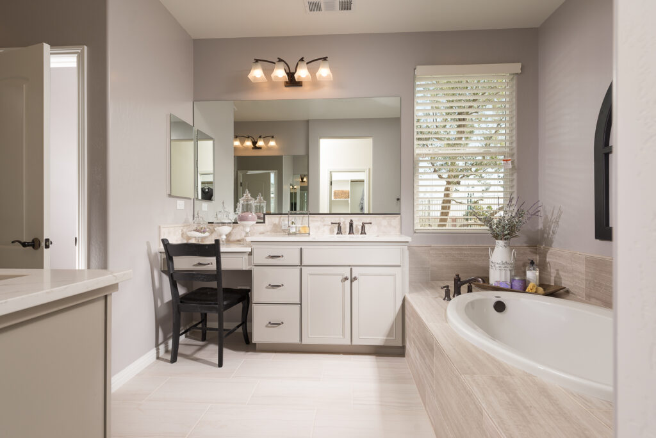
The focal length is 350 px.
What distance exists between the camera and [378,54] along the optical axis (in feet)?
9.71

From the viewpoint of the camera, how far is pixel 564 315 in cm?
187

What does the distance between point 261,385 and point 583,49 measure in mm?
2983

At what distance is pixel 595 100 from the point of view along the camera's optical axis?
84.8 inches

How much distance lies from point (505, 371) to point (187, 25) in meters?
3.21

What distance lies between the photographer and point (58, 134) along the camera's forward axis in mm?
2834

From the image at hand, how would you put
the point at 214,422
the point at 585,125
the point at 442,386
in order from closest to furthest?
the point at 442,386 < the point at 214,422 < the point at 585,125

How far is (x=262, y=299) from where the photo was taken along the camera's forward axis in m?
2.55

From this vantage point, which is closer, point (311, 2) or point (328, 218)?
point (311, 2)

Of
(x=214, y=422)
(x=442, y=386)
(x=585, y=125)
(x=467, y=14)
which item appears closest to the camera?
(x=442, y=386)

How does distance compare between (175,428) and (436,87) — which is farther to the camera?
(436,87)

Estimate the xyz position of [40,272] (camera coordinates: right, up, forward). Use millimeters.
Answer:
(-824, -153, 994)

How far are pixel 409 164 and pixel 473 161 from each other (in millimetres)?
543

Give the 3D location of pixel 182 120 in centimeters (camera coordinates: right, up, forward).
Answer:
(-119, 81, 284)

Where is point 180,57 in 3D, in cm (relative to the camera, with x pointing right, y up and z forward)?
(-121, 132, 284)

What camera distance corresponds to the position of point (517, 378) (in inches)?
45.2

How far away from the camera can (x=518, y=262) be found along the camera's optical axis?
288 centimetres

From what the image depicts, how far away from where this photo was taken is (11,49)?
1959 millimetres

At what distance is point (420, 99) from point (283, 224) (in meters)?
1.59

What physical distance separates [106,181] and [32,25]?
1085 mm

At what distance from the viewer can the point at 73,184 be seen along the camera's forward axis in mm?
2859

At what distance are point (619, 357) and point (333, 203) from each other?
9.07ft
